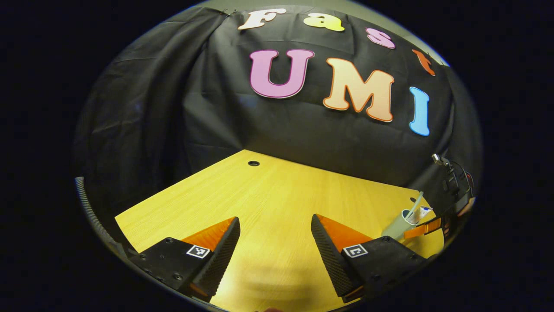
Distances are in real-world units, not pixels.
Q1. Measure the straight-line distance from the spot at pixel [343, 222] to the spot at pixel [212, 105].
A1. 85 centimeters

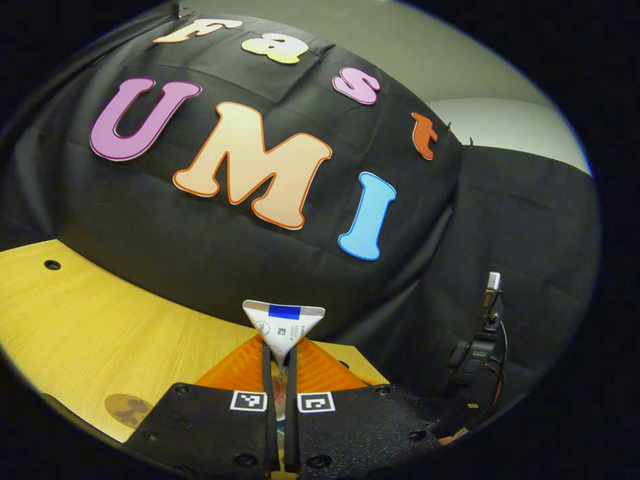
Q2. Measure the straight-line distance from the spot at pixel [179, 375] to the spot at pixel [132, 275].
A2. 35 centimeters

